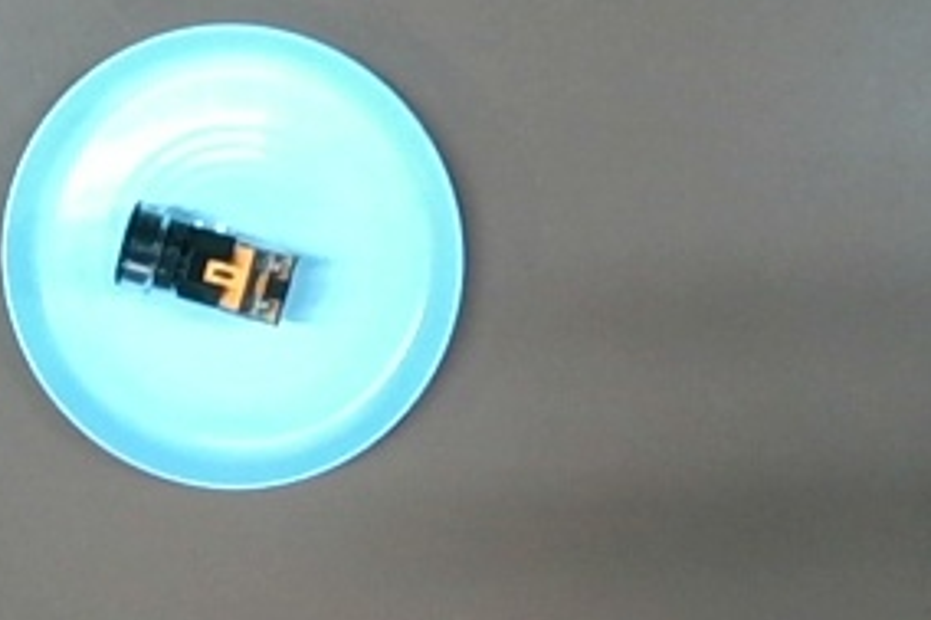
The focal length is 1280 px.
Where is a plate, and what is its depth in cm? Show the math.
Position in the image: (257, 132)
Edges: (232, 27), (232, 487)
Size in the image = 487 - 27 = 460 px
Real size ~ 18.6 cm
Distance = focal length * real size / size in the image = 1280 * 18.6 / 460 = 51.8 cm
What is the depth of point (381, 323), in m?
0.525
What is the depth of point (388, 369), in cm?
52.8
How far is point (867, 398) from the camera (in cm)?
53.8
